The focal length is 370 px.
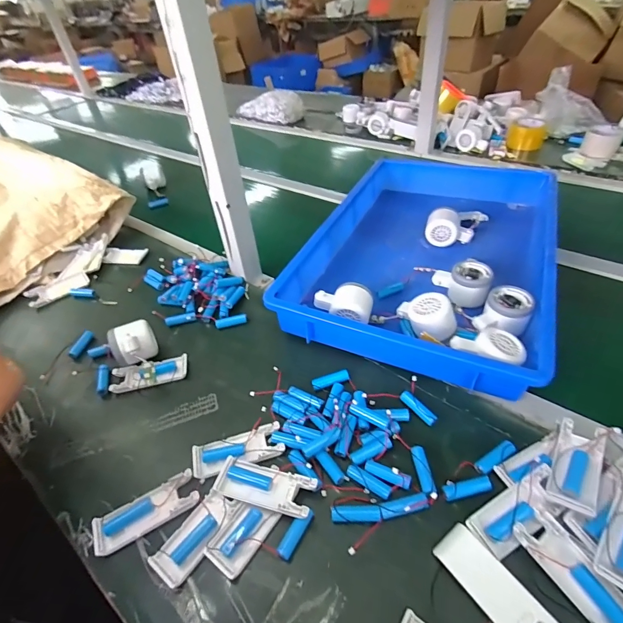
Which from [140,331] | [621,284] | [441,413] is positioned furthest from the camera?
[621,284]

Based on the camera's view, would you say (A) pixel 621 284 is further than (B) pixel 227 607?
Yes

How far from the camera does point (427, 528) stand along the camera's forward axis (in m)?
0.369

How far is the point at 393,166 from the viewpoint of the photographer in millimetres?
847

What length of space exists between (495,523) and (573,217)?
3.219 feet

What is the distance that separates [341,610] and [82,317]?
0.621 metres

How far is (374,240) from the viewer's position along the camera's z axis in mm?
720

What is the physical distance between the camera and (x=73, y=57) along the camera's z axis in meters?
1.786

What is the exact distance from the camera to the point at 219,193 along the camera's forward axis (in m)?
0.560

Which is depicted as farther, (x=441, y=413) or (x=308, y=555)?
(x=441, y=413)

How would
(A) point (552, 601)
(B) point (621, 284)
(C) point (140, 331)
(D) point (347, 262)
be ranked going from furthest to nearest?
(B) point (621, 284) → (D) point (347, 262) → (C) point (140, 331) → (A) point (552, 601)

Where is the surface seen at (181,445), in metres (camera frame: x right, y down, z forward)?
(-0.166, 0.171, 0.473)

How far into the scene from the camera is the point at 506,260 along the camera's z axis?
0.674 meters

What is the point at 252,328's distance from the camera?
59.3cm

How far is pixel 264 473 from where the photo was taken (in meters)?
0.407

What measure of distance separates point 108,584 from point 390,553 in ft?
0.904

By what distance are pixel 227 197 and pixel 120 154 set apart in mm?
2049

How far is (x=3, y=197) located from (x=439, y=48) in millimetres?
1041

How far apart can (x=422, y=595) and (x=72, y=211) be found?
851mm

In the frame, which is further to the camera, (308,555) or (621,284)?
(621,284)

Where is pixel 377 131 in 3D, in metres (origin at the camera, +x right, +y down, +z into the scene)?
(0.202, -0.547, 1.127)

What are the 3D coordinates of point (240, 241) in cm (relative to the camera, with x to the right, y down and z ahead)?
(-11.8, -11.7, 61.8)

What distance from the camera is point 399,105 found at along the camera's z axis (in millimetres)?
1162
